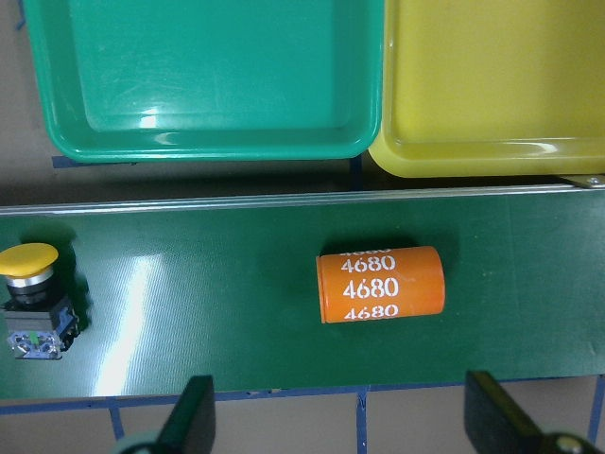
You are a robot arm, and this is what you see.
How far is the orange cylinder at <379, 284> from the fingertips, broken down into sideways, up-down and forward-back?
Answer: My fingers reach the orange cylinder at <379, 284> once I move 37 mm right, 6 mm up and 128 mm forward.
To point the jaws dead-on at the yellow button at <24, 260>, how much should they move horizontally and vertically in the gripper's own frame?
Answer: Before approaching the yellow button at <24, 260>, the arm must first move 195 mm left and 22 mm up.
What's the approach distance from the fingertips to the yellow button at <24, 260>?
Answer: To be level with the yellow button at <24, 260>, the gripper must still advance 128 mm.
